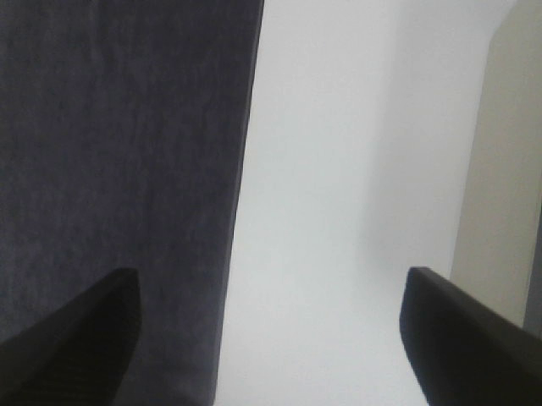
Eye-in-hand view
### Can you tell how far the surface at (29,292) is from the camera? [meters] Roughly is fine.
The range from the camera to the surface at (29,292) is 0.46 meters.

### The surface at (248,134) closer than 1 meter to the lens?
yes

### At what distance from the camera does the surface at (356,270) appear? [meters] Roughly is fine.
The surface at (356,270) appears at a camera distance of 0.44 meters.

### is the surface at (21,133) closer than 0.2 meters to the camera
no

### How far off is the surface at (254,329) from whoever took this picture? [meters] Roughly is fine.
Measured from the camera, the surface at (254,329) is 0.44 meters away.

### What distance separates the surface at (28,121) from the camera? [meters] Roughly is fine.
The distance from the camera to the surface at (28,121) is 0.48 meters.

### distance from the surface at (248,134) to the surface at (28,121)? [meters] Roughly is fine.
The surface at (28,121) lies at a distance from the surface at (248,134) of about 0.25 meters.

